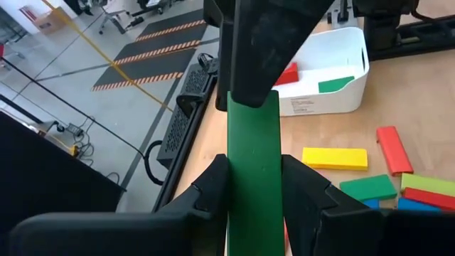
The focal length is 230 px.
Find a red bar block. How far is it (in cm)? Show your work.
Position in the image: (399, 163)
Opposite edges: (384, 154), (403, 147)
Apparent size = √((403 − 384)² + (154 − 147)²) = 20 px
Actual size ≈ 2.7 cm
Depth = focal length × actual size / apparent size = 230 × 2.7 / 20 = 31.1 cm
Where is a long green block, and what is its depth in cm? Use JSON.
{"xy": [254, 223], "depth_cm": 9.3}
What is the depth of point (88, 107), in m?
2.72
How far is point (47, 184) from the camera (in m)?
1.17
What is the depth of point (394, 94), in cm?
38.9
